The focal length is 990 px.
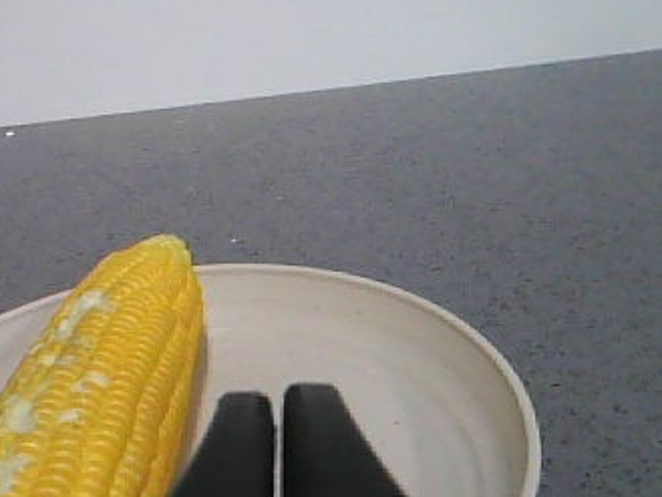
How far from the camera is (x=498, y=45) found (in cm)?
65.3

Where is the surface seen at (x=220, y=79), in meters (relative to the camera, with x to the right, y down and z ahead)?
(-0.072, -0.110, 0.641)

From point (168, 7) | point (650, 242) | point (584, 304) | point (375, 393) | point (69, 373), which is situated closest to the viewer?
point (69, 373)

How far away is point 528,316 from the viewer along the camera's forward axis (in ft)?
1.132

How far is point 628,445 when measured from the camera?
0.280 meters

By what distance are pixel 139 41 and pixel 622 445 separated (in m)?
0.440

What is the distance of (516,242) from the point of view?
1.304 feet

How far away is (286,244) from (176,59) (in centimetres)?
26.4

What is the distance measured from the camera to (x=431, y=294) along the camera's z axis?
361 millimetres

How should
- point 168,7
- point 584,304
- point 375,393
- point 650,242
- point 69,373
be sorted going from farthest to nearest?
point 168,7
point 650,242
point 584,304
point 375,393
point 69,373

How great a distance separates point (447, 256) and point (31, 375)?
0.586 ft

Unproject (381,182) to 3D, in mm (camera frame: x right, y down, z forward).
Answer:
(23, -31, 465)

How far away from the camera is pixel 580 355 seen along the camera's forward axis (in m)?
0.322

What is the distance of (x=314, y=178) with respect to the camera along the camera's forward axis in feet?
1.565

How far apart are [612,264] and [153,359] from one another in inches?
7.15

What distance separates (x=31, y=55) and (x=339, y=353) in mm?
396

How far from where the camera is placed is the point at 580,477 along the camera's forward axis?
0.268 metres

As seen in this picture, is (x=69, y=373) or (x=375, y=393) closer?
(x=69, y=373)

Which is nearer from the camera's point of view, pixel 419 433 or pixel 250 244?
pixel 419 433

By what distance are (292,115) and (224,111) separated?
4.3 centimetres

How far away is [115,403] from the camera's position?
0.843 feet

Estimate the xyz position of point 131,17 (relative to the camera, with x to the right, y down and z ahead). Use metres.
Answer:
(-0.125, -0.146, 0.619)

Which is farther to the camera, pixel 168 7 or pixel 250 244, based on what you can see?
pixel 168 7
